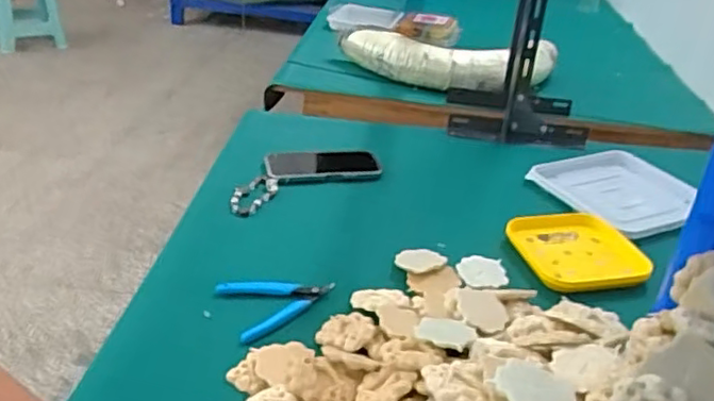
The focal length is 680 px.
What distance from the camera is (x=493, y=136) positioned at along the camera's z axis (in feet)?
3.82

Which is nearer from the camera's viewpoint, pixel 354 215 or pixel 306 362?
pixel 306 362

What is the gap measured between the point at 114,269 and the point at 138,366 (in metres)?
1.39

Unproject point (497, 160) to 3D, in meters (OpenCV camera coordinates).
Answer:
(0.226, -0.065, 1.090)

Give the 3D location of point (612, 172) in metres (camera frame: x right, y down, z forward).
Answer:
(0.400, -0.043, 1.060)

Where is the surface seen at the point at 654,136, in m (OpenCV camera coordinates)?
(0.554, -0.119, 1.259)

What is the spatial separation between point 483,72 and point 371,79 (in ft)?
0.76

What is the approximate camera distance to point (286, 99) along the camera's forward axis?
1353mm

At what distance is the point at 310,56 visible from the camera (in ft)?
4.84

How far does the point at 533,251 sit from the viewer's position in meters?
0.85

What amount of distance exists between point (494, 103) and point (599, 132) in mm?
203

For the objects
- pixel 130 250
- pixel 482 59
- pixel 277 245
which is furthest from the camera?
pixel 130 250

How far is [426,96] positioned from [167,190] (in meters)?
1.31

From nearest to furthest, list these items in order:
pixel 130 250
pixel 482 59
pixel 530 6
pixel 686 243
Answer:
pixel 686 243 → pixel 530 6 → pixel 482 59 → pixel 130 250

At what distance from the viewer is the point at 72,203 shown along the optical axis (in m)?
2.20

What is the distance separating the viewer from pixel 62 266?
1887 mm

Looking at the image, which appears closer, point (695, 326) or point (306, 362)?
point (695, 326)

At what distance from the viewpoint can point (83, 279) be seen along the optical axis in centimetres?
187.9

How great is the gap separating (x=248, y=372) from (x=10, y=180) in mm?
1961

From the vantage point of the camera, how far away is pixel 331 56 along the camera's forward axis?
1472 mm

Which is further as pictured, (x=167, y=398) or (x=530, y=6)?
(x=530, y=6)

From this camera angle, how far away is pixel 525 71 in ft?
3.87

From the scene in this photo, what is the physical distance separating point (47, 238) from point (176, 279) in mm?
1486
